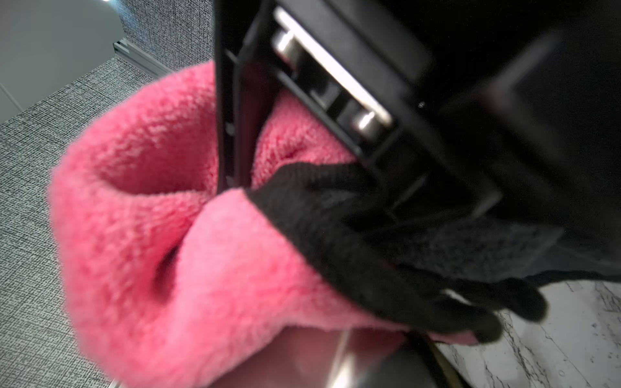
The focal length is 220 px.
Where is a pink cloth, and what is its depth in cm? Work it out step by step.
Pixel: (121, 191)
Opposite edges: (89, 127), (252, 353)
Span in pixels = sqrt((252 - 89)**2 + (353 - 127)**2) = 279 px
Physical span ~ 6.8 cm
Distance = focal length * physical span / span in pixels = 220 * 6.8 / 279 = 5.4 cm
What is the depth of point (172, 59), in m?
0.636
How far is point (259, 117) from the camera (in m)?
0.060
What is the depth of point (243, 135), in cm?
6.0
